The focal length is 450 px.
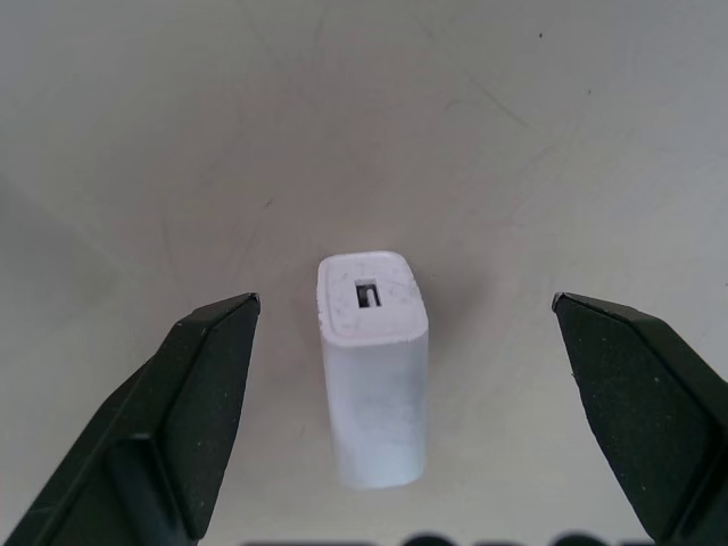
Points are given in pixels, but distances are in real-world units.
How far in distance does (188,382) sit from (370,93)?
0.225ft

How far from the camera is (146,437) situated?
5.8cm

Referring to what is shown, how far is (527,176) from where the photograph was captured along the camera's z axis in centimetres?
11.0

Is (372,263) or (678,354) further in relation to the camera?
(372,263)

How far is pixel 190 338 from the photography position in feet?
0.240

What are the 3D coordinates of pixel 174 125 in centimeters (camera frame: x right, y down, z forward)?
(-4.1, -3.2, 9.6)

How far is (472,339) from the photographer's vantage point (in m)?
0.128

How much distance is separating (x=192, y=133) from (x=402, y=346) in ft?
0.211

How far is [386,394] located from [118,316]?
73 millimetres

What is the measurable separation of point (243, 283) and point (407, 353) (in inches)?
1.89

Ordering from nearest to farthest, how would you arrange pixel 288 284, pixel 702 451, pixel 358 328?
1. pixel 702 451
2. pixel 358 328
3. pixel 288 284

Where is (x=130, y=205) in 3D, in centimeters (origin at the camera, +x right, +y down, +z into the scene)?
(-5.4, -1.6, 10.3)

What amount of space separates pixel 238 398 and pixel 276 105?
0.204 feet

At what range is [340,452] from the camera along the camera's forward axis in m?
0.106

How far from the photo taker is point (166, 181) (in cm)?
10.2

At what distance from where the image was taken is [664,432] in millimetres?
67

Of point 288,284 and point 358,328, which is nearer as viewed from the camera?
point 358,328

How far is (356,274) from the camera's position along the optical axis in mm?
101

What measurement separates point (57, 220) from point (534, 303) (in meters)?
0.124

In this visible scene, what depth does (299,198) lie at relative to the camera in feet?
0.350

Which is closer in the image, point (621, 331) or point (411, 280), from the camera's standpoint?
point (621, 331)

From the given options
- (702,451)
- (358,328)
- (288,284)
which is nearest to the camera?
(702,451)

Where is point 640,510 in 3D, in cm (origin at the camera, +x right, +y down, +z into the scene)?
(4.6, 3.9, 7.3)
